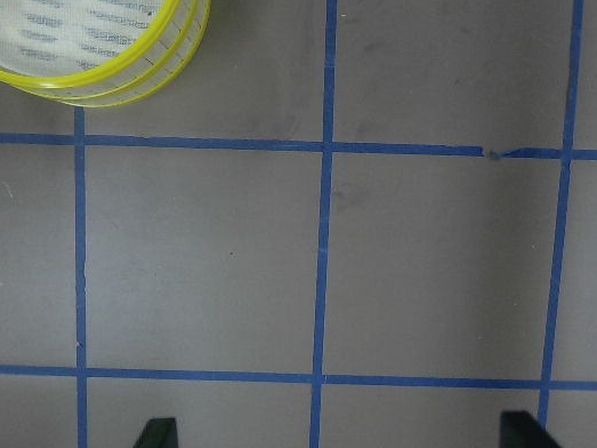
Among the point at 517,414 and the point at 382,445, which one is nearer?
the point at 517,414

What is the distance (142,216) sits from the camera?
0.53 m

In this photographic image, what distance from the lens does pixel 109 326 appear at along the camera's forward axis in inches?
21.39

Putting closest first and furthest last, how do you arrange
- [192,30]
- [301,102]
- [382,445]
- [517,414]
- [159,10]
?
[517,414]
[159,10]
[192,30]
[301,102]
[382,445]

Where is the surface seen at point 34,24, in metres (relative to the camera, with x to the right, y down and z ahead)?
(-0.211, -0.160, 0.423)

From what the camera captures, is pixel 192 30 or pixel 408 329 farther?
pixel 408 329

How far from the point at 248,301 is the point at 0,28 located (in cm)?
32.3

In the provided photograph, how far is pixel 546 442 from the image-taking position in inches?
4.87

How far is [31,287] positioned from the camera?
538 mm

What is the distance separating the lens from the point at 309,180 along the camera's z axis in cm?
52.6

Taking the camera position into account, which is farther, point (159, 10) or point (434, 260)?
point (434, 260)

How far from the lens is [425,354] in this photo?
1.795 ft

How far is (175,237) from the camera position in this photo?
53.3cm

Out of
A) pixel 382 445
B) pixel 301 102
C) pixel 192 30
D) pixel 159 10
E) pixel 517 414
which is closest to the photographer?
pixel 517 414

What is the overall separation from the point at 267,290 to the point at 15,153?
0.934 feet

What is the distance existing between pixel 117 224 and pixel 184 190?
77 mm

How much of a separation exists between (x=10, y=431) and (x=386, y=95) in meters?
0.52

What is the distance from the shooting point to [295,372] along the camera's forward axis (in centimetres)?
54.9

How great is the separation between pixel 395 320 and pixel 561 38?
32.0cm

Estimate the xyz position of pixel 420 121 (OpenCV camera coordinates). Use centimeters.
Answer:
(12.0, -10.1, 52.0)

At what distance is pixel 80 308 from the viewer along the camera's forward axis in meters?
0.54

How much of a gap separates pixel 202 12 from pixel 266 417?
0.41 metres

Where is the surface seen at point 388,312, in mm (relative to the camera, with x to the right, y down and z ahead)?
(93, 91, 542)
